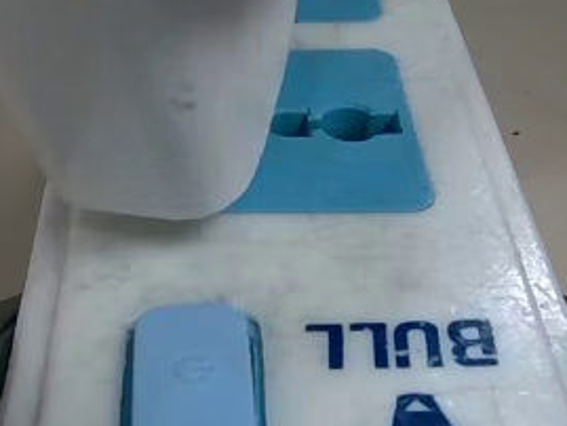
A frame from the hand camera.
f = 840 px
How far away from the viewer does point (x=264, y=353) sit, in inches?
3.2 inches.
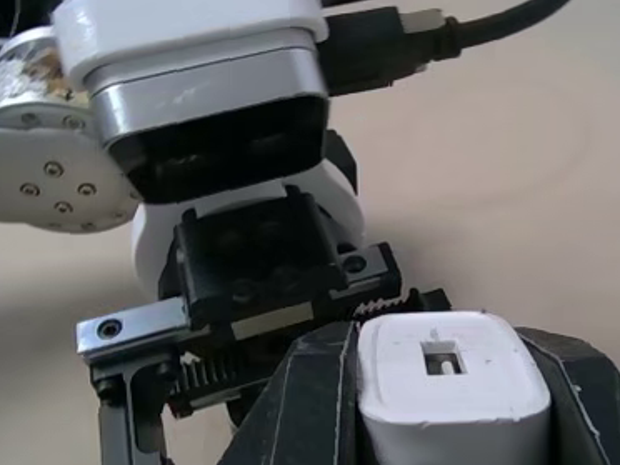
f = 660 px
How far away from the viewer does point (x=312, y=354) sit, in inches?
3.2 inches.
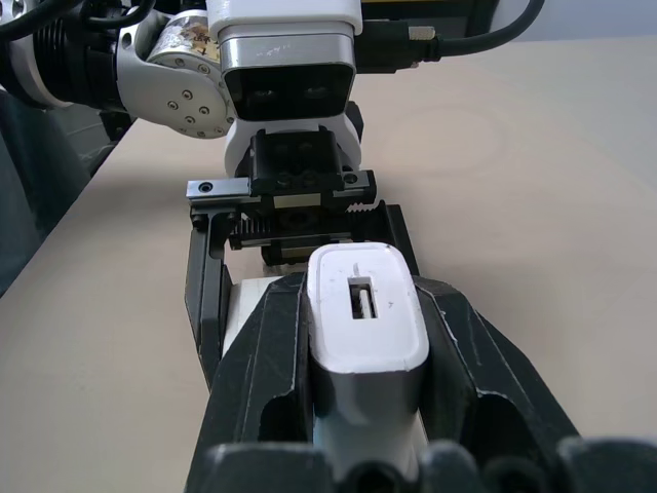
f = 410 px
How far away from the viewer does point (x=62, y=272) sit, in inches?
8.4 inches.
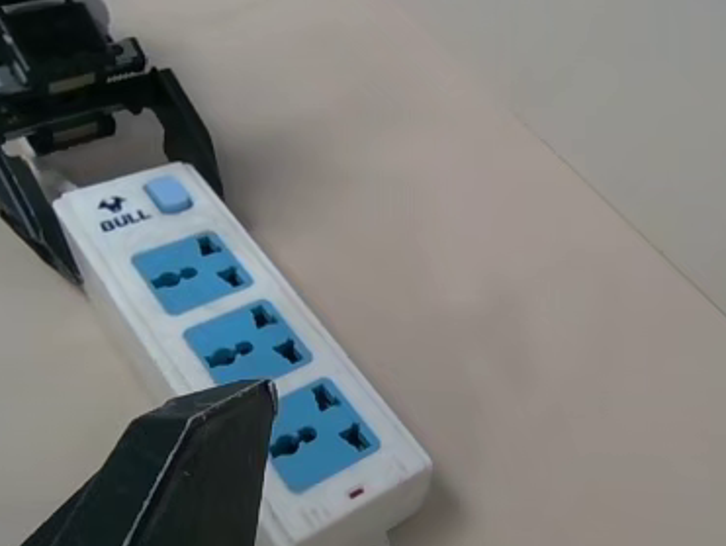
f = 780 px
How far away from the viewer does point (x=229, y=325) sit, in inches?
11.1 inches.
